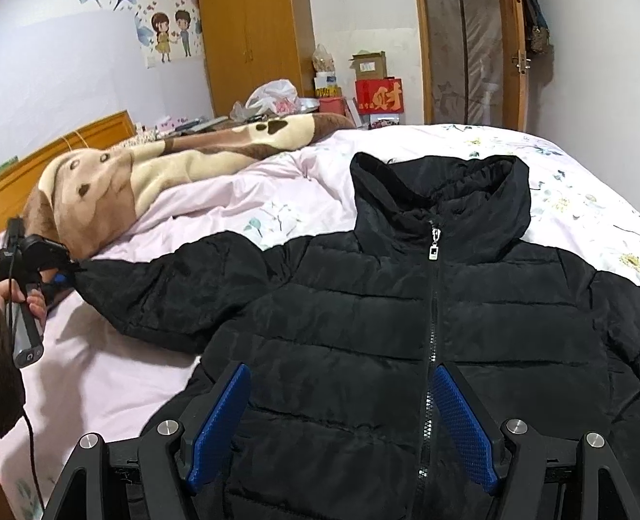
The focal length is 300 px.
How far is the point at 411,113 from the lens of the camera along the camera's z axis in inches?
95.85

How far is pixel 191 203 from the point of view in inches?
27.23

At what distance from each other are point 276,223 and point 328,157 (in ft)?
0.94

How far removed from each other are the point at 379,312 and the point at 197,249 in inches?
10.31

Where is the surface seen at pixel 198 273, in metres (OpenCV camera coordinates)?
(-0.160, 0.015, 0.371)

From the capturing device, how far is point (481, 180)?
0.43 metres

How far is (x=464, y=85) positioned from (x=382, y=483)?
3.20 metres

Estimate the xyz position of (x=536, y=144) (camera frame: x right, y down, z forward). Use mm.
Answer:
(735, -429, 786)

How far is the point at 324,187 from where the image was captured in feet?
2.22

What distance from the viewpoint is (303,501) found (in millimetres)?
156

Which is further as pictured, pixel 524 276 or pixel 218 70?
pixel 218 70

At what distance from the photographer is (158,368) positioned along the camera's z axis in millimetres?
324

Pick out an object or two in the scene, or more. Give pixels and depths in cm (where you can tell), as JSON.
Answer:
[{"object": "wardrobe", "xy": [259, 37], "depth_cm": 185.6}, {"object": "pink floral quilt", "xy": [123, 380], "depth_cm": 31.0}, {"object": "sleeve", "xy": [167, 288], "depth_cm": 37.1}, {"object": "door", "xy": [467, 45], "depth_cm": 208.7}, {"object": "wooden headboard", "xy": [49, 152]}, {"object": "black puffer jacket", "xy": [342, 312], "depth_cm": 30.6}]

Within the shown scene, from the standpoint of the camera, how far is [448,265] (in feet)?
1.12

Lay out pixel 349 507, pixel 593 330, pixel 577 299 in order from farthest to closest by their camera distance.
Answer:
pixel 577 299 → pixel 593 330 → pixel 349 507

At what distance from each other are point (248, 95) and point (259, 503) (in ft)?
8.46

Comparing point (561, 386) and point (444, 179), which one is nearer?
point (561, 386)

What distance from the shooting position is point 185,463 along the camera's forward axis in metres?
0.06
